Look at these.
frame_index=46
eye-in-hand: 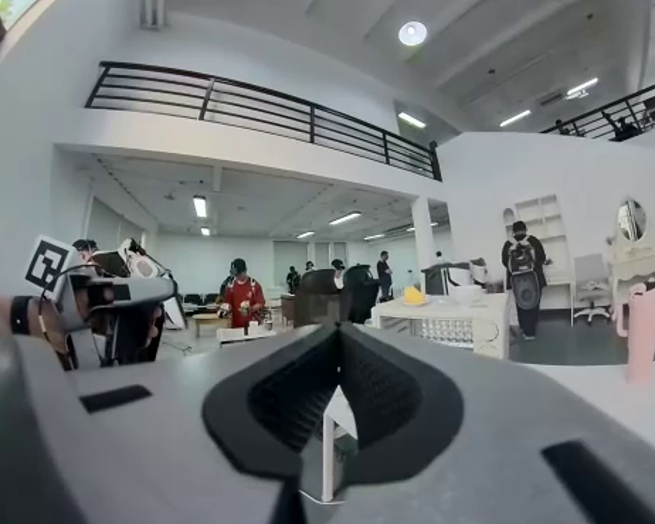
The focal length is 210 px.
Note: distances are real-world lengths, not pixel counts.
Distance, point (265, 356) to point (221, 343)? 2.41m
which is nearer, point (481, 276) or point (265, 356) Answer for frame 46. Point (265, 356)
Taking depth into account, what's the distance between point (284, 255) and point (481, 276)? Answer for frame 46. 4.91m
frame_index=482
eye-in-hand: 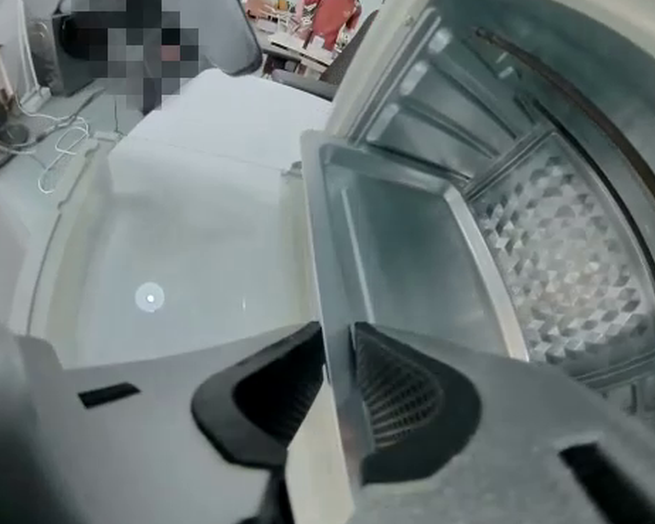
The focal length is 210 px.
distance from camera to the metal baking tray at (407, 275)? 0.16m
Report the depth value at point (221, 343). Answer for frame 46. 2.08m
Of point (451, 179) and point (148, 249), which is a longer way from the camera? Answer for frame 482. Point (451, 179)
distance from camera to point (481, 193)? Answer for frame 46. 3.25m
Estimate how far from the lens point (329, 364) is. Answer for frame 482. 0.11m
